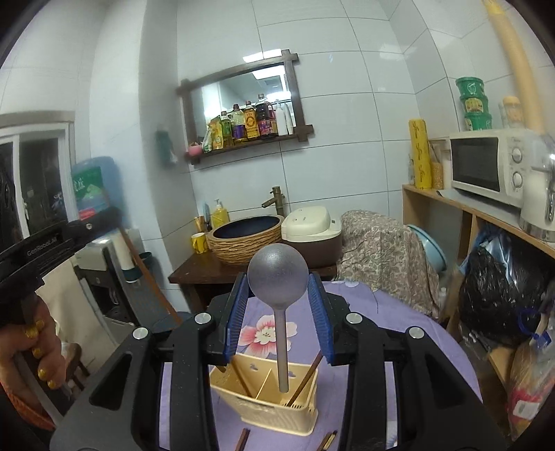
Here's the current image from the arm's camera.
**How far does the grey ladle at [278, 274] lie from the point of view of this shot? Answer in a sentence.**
The camera sees the grey ladle at [278, 274] at a depth of 117 millimetres.

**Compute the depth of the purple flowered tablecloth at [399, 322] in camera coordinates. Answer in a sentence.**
The z-distance from the camera to the purple flowered tablecloth at [399, 322] is 418 millimetres.

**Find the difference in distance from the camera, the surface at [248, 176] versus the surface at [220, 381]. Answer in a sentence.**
Seen from the camera, the surface at [248, 176] lies further off than the surface at [220, 381] by about 970 millimetres.

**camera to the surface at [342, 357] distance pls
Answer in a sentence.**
The depth of the surface at [342, 357] is 63 millimetres.

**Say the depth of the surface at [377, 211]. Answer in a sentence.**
From the lens, the surface at [377, 211] is about 1168 millimetres away.

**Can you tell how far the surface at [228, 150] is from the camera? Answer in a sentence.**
From where the picture was taken, the surface at [228, 150] is about 1140 millimetres away.

